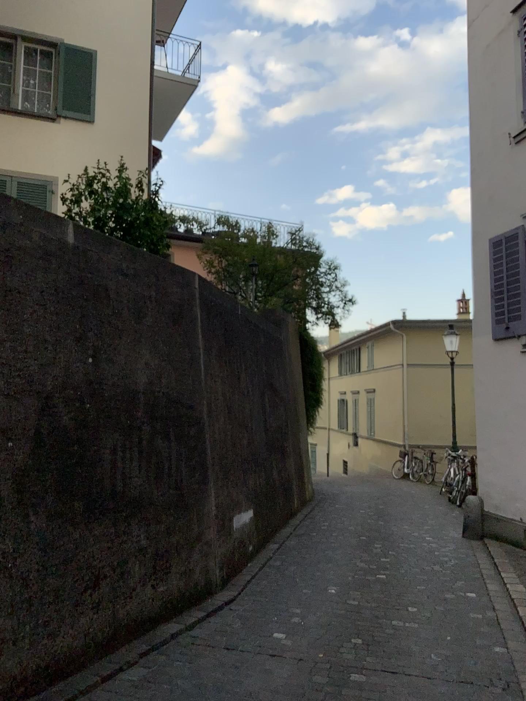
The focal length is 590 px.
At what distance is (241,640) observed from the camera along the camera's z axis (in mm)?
3914

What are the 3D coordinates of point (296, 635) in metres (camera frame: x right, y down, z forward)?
(0.22, 1.97, 4.03)

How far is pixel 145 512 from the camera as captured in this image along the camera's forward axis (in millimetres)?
4168

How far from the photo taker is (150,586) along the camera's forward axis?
4102mm

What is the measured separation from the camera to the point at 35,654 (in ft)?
9.98

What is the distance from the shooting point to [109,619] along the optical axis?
12.0 feet

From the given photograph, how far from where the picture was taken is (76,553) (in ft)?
11.3

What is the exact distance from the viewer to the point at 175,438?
466cm

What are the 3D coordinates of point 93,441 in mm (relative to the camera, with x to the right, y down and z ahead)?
(-1078, 583, 3711)

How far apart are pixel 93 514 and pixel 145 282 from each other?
175 cm

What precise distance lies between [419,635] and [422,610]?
1.72 feet

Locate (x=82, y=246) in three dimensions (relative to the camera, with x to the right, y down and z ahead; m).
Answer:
(-1.19, -0.67, 3.85)

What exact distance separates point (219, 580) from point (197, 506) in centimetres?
69

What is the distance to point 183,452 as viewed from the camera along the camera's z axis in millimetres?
4762

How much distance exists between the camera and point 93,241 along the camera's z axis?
399 cm
